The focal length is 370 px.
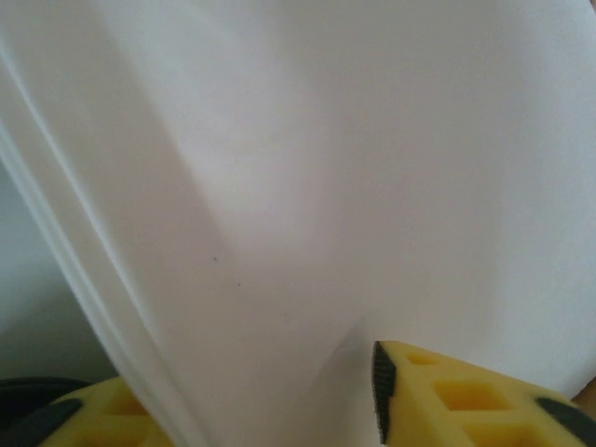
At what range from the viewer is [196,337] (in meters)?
0.093

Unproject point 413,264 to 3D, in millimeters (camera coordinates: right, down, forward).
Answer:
(36, 11, 115)

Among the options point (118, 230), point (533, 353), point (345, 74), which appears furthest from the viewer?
point (533, 353)

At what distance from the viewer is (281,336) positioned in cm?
10.0

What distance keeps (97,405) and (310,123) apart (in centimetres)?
8.2

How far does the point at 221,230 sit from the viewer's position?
0.095m

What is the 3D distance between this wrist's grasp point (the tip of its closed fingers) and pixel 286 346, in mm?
9

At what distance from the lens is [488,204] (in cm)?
12.6

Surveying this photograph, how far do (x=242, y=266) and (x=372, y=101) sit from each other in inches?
2.45

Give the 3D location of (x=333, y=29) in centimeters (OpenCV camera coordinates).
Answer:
(1.0, -5.7, 10.6)

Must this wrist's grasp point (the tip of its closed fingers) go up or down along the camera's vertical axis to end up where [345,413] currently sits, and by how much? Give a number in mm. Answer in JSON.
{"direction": "down", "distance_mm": 20}

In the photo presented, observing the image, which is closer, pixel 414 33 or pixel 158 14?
pixel 158 14

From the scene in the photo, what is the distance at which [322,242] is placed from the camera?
4.11 inches

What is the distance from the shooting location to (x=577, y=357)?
14.0 centimetres

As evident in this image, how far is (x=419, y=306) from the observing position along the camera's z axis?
11.6 cm

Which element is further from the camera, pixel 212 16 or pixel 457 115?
pixel 457 115

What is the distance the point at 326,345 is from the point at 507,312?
0.070 meters

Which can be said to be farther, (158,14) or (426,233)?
(426,233)

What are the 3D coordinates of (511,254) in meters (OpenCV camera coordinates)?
(0.076, 0.010, 0.129)

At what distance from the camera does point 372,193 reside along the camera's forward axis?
110mm

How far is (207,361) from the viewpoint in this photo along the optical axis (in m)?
0.079

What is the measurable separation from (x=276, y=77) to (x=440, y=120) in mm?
56

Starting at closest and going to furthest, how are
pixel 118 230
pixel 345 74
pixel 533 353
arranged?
1. pixel 118 230
2. pixel 345 74
3. pixel 533 353

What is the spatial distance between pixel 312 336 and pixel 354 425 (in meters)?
0.031

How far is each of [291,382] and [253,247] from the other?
39 millimetres

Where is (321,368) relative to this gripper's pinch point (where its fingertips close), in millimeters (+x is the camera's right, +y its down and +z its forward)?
(5, 6, 11)

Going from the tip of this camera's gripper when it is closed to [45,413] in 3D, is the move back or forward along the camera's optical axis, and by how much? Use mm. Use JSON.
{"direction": "back", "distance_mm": 32}
